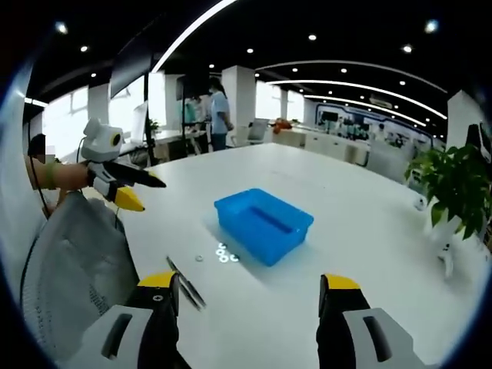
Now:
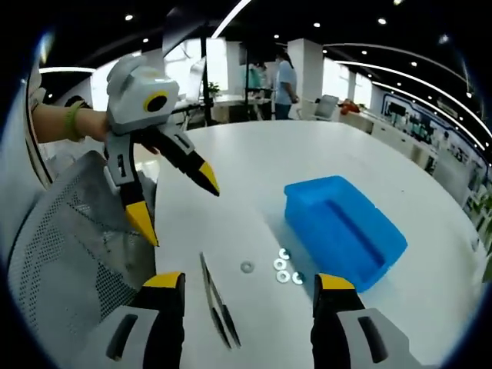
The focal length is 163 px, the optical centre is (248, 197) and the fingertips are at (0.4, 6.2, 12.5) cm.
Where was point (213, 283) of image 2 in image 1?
[178, 270]
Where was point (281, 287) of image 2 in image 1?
[224, 265]
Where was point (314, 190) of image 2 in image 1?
[237, 201]
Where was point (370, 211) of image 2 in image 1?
[281, 206]
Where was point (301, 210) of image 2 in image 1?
[230, 216]
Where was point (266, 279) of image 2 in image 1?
[213, 262]
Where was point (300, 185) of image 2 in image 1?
[226, 199]
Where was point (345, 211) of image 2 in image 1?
[264, 210]
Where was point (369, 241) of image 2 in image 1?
[282, 224]
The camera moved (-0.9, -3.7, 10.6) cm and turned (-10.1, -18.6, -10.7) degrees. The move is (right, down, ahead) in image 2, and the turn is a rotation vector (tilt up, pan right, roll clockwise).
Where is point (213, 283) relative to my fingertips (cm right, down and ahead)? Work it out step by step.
Same point in image 1: (178, 270)
Lens distortion: large, but it has little effect on this depth
Corrected for the turn = (178, 270) rotated by (10.1, 18.6, 10.7) degrees = (229, 226)
Parallax in y = 226 - 283 = -57 px
Pixels from centre = 226 - 197 = 29 px
Depth = (focal length * move down - pixels from centre * move ahead) / parallax = (163 * (-3.7) - 29 * 10.6) / (-57) = (-603.1 - 307.4) / (-57) = -910.5 / (-57) = 16.0 cm
Right of the camera ~ -3.9 cm
Down from the camera ~ 9.5 cm
From the fingertips = (right, down, depth) - fingertips = (-3.9, 9.5, 16.0) - (0.4, 6.2, 12.5) = (-4.3, 3.3, 3.5) cm
Would closing now pinch that exact spot? no
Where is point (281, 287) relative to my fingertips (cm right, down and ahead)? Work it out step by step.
Same point in image 1: (224, 265)
Lens distortion: too large to triangulate
Estimated depth ~ 16.0 cm
Right of the camera ~ 3.7 cm
Down from the camera ~ 10.2 cm
From the fingertips = (right, down, depth) - fingertips = (3.7, 10.2, 16.0) - (0.4, 6.2, 12.5) = (3.3, 4.0, 3.5) cm
Would closing now pinch that exact spot? no
